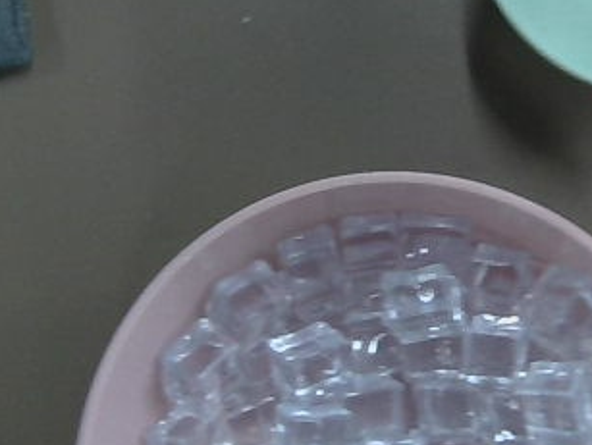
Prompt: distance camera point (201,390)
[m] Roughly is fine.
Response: About 0.32 metres from the camera.

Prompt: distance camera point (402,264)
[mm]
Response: Roughly 313 millimetres from the viewpoint.

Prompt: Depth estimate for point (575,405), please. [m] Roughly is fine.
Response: 0.29 metres, roughly.

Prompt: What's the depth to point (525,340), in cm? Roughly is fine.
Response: Maybe 30 centimetres.

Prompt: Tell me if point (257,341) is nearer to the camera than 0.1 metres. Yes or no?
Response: No.

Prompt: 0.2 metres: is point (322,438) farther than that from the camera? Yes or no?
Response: Yes.

